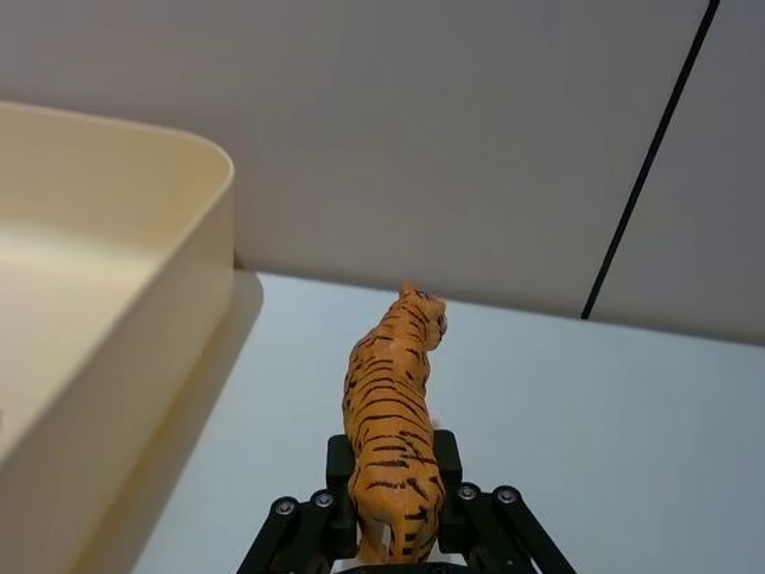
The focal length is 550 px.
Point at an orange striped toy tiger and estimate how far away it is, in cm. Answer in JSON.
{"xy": [390, 420], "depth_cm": 15.8}
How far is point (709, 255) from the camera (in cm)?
28.9
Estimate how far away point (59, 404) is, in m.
0.145
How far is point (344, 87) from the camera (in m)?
0.259
